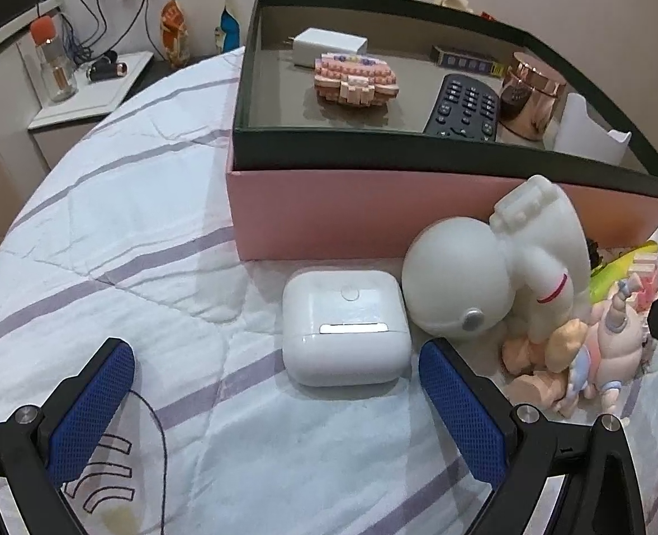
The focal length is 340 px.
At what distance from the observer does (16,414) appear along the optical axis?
0.052m

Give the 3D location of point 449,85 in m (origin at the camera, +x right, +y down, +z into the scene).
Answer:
(0.088, -0.121, 0.205)

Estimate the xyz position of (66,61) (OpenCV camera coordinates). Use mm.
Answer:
(-699, -564, 611)

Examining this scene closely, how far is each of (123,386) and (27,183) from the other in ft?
3.177

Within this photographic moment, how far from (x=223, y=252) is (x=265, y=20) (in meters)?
0.227

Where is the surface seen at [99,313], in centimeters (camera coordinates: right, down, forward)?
(-8.5, 1.9, 10.9)

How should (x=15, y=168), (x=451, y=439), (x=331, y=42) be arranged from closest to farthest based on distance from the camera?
(x=451, y=439) < (x=331, y=42) < (x=15, y=168)

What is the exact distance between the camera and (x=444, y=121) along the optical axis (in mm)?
178

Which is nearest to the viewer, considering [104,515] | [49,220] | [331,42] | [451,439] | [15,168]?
[104,515]

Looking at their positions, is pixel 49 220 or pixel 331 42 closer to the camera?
pixel 49 220

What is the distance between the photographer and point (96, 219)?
0.132 m

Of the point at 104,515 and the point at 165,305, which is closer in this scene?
the point at 104,515

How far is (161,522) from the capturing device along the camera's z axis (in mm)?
75

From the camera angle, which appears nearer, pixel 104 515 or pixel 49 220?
pixel 104 515

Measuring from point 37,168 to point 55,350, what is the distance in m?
0.974

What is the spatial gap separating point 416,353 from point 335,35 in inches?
9.22

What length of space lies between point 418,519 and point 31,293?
172 millimetres

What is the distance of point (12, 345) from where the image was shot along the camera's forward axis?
0.302 feet

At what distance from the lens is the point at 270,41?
0.250m

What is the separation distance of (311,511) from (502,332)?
0.099 meters

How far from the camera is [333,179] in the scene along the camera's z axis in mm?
105

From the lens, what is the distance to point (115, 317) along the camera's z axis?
11.0 cm

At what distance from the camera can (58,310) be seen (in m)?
0.105
